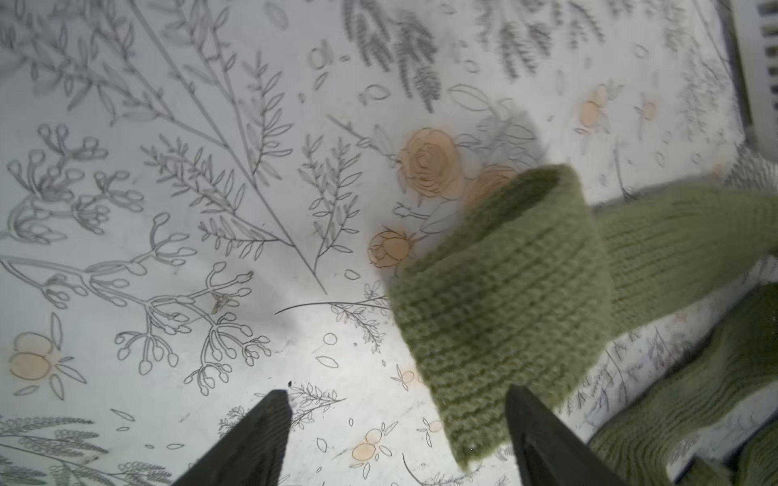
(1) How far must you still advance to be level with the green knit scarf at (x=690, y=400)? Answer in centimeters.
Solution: 8.3 cm
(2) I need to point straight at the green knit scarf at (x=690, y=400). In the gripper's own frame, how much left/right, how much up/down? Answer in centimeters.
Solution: 24.4 cm to the right, 12.1 cm down
